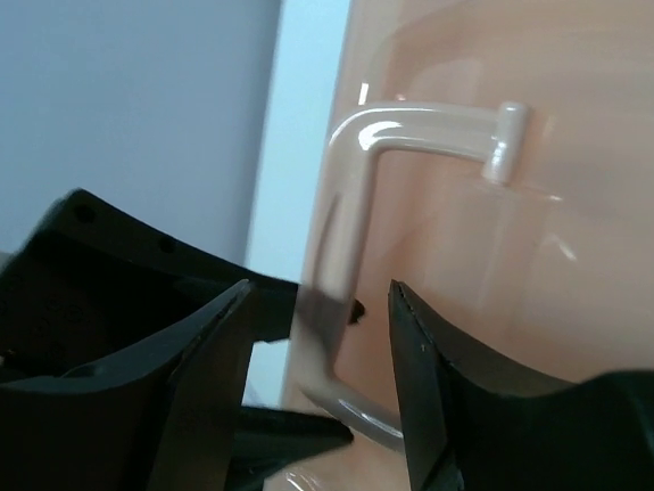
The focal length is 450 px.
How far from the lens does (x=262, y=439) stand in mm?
141

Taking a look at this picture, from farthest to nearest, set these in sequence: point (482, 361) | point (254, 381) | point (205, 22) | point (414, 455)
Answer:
point (254, 381), point (205, 22), point (414, 455), point (482, 361)

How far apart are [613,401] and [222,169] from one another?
79.0 centimetres

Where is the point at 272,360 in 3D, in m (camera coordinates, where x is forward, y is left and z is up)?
(0.735, 0.089, -0.188)

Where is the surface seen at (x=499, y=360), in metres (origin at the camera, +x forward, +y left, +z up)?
(0.083, -0.033, -0.022)

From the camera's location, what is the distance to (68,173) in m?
0.665

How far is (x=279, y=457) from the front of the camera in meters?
0.154

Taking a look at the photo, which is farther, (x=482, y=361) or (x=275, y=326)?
(x=275, y=326)

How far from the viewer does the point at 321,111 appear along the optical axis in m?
0.600

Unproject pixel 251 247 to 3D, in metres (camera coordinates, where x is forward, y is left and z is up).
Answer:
(0.806, 0.134, -0.004)

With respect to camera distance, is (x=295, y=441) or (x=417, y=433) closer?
(x=417, y=433)

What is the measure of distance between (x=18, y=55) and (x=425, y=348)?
0.705 meters

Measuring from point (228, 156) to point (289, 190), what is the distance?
168 mm

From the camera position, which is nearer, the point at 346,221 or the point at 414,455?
the point at 414,455

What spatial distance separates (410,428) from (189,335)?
2.25 inches

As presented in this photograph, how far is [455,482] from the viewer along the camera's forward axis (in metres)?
0.072

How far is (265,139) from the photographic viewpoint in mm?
750

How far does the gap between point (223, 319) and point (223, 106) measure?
2.288 ft

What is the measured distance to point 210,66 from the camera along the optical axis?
0.712 m

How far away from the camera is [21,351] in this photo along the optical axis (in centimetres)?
15.6

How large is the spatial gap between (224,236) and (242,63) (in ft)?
0.997

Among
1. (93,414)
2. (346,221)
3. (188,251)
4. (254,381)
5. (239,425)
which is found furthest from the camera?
(254,381)

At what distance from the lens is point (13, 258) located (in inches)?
6.50
